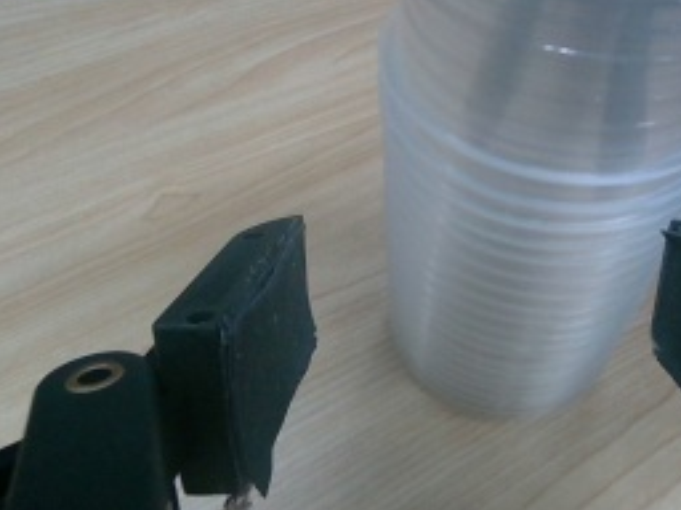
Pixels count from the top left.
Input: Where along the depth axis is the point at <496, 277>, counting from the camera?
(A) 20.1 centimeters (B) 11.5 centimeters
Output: (B)
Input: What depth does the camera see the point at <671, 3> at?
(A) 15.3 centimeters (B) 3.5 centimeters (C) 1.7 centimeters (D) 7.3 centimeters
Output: (D)
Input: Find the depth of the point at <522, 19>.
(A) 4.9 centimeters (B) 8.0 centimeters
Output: (B)
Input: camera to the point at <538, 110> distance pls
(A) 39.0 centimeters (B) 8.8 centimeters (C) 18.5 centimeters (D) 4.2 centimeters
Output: (B)
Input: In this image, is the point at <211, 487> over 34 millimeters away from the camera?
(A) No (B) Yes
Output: (B)
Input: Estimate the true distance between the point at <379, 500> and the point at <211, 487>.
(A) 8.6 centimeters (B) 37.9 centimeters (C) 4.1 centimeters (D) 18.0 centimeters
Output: (A)
